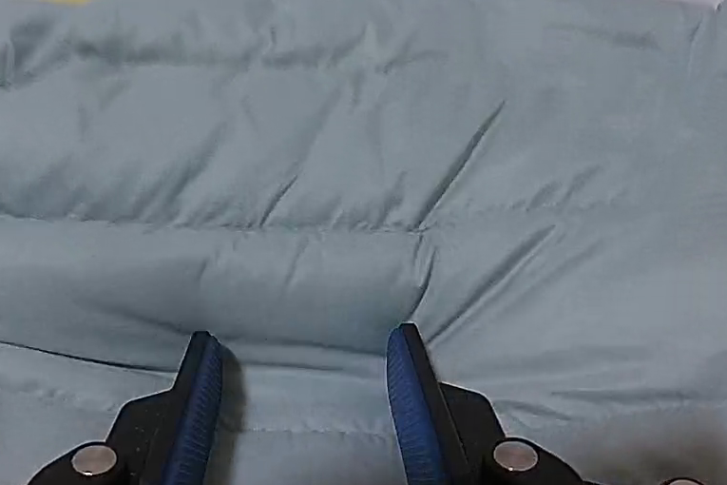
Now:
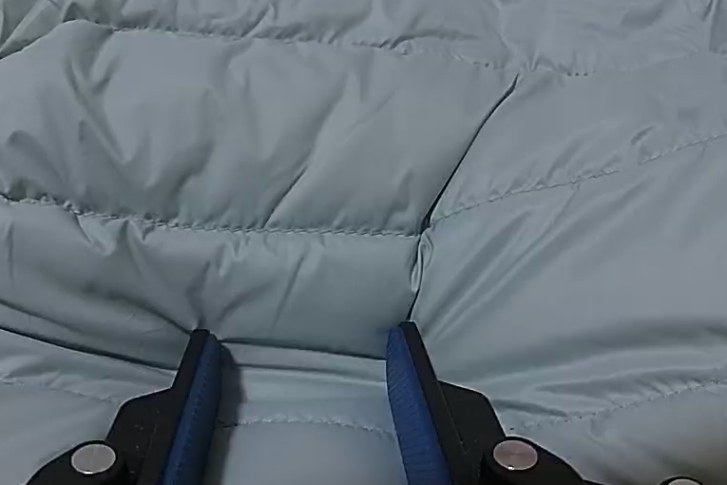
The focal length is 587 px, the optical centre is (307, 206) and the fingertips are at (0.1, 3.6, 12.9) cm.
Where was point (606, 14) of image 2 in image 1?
[596, 37]
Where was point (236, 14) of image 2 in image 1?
[236, 46]
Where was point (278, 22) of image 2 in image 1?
[276, 50]
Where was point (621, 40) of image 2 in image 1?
[611, 59]
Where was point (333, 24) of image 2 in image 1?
[328, 51]
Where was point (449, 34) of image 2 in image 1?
[441, 56]
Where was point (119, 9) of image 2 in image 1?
[127, 44]
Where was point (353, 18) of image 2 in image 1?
[347, 45]
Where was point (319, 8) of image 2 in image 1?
[315, 38]
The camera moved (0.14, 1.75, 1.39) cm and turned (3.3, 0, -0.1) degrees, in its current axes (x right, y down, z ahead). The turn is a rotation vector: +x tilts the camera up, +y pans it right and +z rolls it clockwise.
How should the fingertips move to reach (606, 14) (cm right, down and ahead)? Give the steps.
Match in image 1: (596, 37)
Lens distortion: too large to triangulate
Estimated depth ~ 14.6 cm
Right of the camera ~ 8.6 cm
Down from the camera ~ -5.5 cm
Offset = (right, down, depth) - fingertips = (8.6, -5.5, 14.6) - (0.1, 3.6, 12.9) = (8.5, -9.1, 1.7) cm
Between the fingers? no
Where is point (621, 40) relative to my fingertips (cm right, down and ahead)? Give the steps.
Match in image 1: (611, 59)
Lens distortion: too large to triangulate
Estimated depth ~ 14.0 cm
Right of the camera ~ 8.7 cm
Down from the camera ~ -4.6 cm
Offset = (right, down, depth) - fingertips = (8.7, -4.6, 14.0) - (0.1, 3.6, 12.9) = (8.6, -8.2, 1.1) cm
Between the fingers? no
